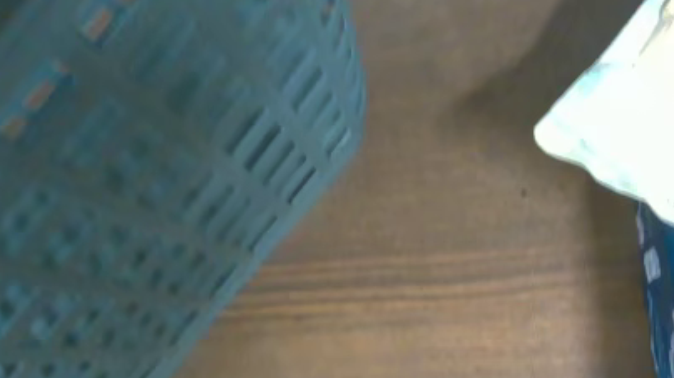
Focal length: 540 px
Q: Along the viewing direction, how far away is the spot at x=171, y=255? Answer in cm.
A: Roughly 24.4 centimetres.
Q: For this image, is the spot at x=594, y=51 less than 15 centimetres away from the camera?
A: no
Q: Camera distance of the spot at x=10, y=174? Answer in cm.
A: Estimated at 14.7 centimetres.
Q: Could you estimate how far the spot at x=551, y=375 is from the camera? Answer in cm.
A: 29.9 centimetres, roughly.
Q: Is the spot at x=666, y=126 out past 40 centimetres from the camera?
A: no
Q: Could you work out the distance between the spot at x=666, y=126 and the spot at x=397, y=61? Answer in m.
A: The distance is about 0.184 metres.
